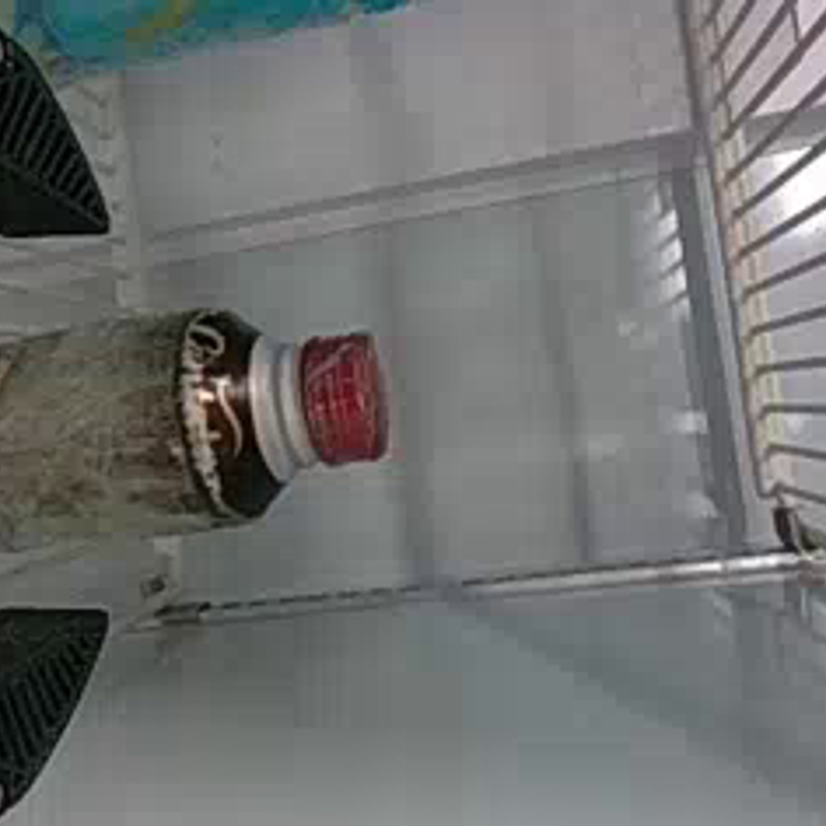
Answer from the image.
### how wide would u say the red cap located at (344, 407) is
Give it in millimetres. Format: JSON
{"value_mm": 23}

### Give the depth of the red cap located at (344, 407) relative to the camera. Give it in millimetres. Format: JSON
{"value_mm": 211}

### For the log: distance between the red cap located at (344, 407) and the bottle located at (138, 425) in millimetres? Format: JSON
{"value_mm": 55}

